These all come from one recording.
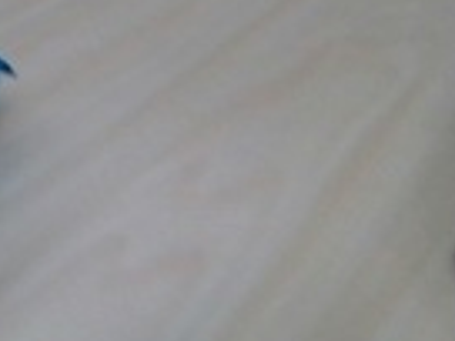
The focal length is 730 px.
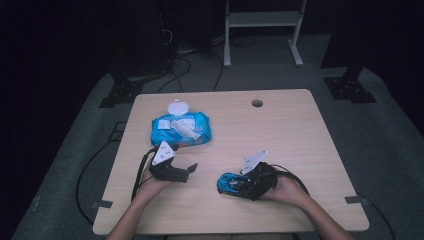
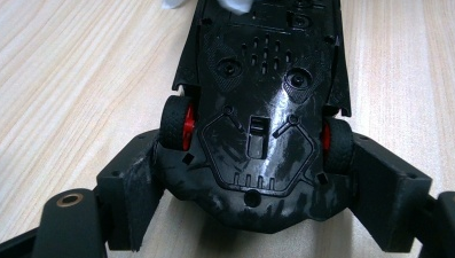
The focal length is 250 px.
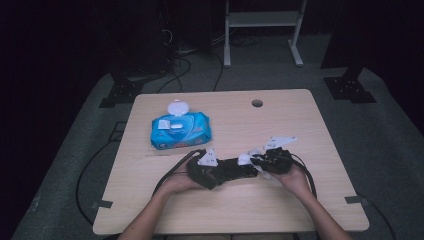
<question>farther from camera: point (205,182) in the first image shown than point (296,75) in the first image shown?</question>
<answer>no</answer>
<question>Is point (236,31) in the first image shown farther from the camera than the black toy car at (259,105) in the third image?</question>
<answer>yes</answer>
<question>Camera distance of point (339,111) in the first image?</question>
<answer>25.9 centimeters</answer>
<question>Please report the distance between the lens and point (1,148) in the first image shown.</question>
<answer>22.9 centimeters</answer>
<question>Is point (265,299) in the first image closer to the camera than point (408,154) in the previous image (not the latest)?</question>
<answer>no</answer>
